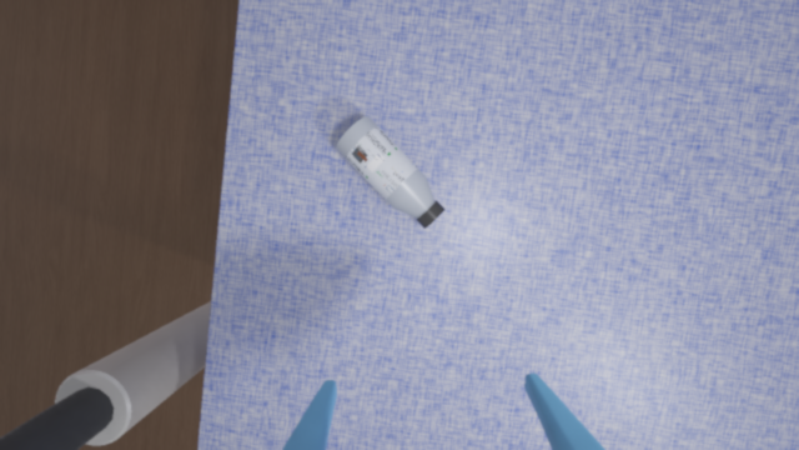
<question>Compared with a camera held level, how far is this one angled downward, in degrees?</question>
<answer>85 deg.</answer>
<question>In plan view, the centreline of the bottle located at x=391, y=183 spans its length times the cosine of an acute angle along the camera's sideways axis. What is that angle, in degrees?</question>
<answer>46 deg.</answer>
